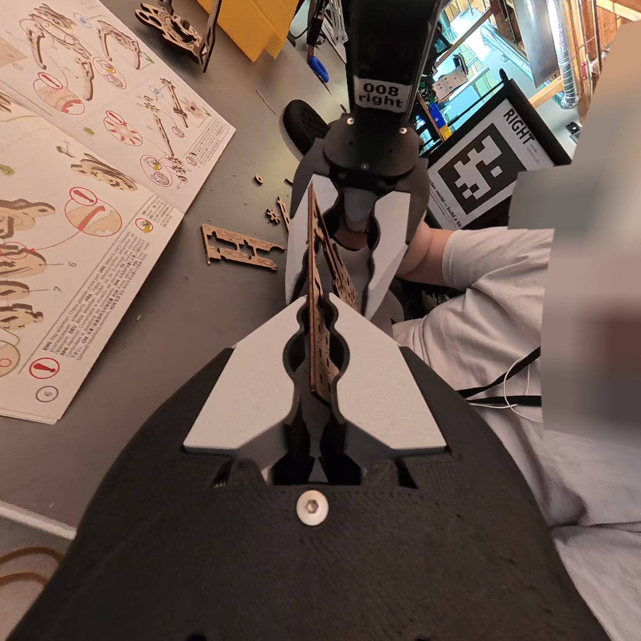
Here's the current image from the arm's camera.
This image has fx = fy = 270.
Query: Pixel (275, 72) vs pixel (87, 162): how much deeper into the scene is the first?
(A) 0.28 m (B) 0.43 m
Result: (A)
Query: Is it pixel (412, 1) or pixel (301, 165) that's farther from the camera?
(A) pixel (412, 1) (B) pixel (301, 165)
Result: (B)
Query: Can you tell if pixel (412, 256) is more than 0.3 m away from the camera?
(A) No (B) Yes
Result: (B)
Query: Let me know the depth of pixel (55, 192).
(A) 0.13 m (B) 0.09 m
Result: (A)
